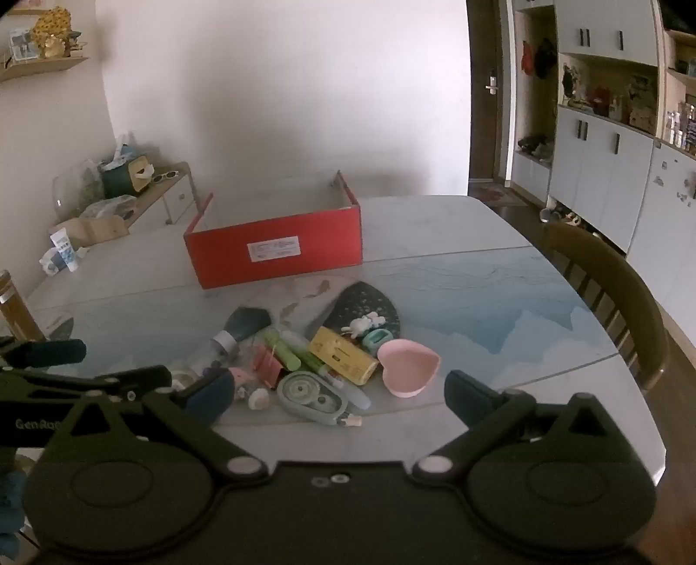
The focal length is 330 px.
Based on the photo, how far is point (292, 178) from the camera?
0.614 metres

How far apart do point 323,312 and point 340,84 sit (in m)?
1.087

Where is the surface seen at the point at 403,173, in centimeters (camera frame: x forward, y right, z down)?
(134.4, 27.2, -54.4)

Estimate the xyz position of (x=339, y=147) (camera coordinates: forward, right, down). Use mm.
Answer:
(1259, -12, -625)

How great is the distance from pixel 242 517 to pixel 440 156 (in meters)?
1.488

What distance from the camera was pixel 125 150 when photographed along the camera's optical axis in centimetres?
102.4

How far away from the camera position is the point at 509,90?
2181 millimetres

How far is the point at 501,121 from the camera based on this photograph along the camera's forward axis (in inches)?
97.41

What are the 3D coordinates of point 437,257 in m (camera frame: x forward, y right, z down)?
(0.525, 0.161, -0.065)

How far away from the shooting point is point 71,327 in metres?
0.461

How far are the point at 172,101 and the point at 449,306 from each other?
1350 millimetres

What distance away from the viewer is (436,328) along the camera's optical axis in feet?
1.297

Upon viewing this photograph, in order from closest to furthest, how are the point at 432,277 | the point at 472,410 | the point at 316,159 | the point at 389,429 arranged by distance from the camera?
1. the point at 472,410
2. the point at 389,429
3. the point at 432,277
4. the point at 316,159

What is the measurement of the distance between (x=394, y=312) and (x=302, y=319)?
0.123 m

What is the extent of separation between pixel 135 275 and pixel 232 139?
2.849 feet

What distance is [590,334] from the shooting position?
35.0 cm

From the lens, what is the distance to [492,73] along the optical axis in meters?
2.215

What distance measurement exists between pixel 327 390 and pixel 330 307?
0.483 ft

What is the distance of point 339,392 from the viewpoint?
12.47 inches

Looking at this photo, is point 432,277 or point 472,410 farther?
point 432,277

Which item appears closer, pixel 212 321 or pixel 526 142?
pixel 212 321

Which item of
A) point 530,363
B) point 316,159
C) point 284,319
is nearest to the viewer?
point 530,363

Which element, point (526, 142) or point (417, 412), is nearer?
point (417, 412)
